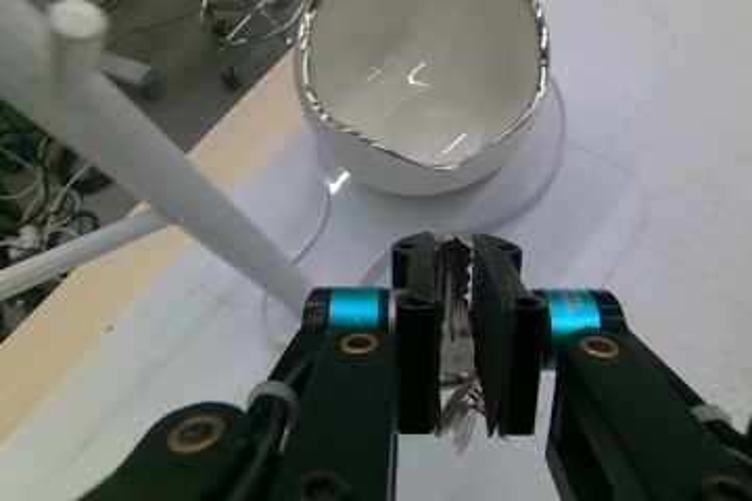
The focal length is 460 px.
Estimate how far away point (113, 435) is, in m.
0.267
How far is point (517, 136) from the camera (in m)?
0.232
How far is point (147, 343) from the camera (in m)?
0.289
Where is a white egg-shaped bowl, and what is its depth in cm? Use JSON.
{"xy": [423, 69], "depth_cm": 29.2}
